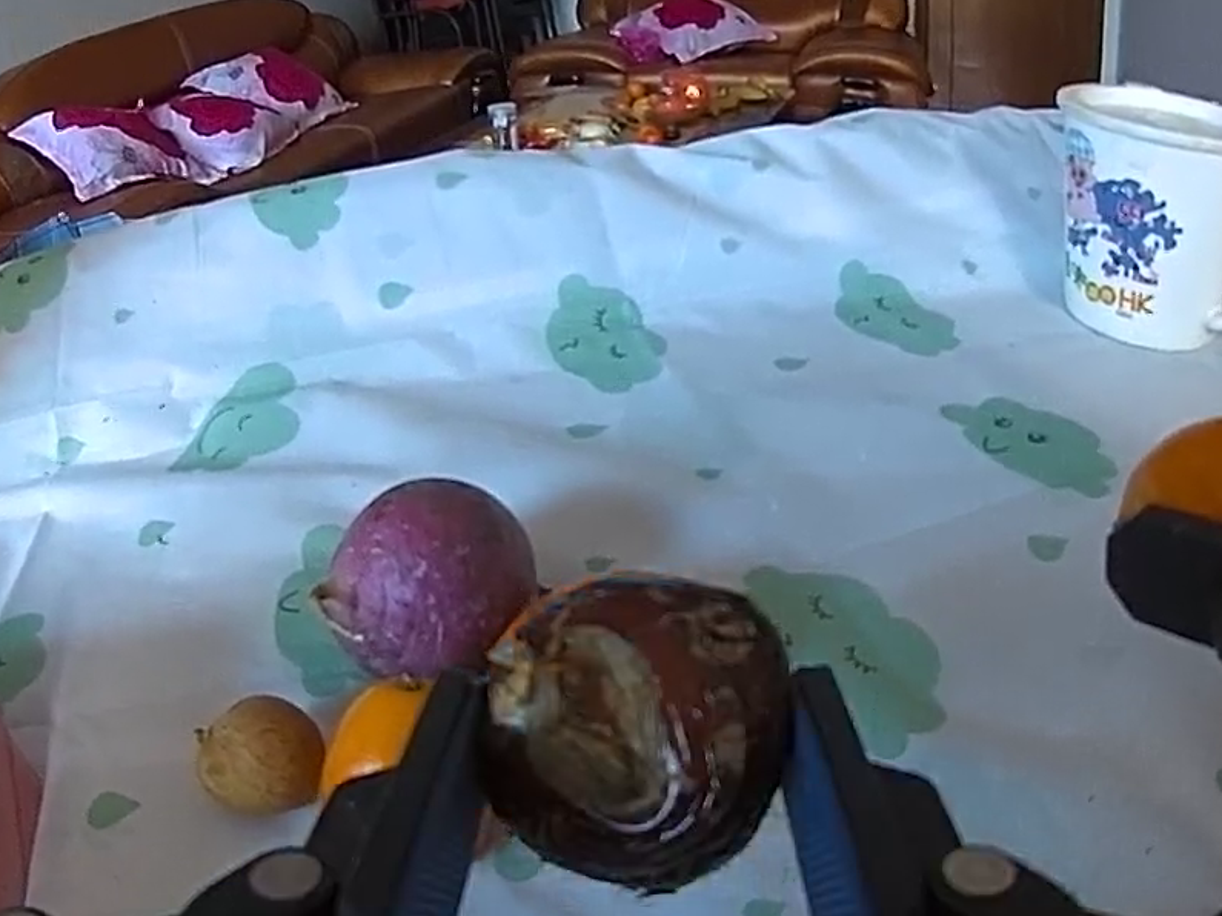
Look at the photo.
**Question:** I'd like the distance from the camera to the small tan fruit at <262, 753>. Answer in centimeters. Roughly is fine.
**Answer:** approximately 18 cm

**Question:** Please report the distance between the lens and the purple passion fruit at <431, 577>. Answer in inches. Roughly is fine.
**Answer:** approximately 8 in

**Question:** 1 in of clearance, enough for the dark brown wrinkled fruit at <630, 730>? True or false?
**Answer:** false

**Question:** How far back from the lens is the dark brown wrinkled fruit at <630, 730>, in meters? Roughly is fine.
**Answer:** approximately 0.10 m

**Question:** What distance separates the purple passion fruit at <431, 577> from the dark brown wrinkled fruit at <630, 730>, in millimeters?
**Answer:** approximately 102 mm

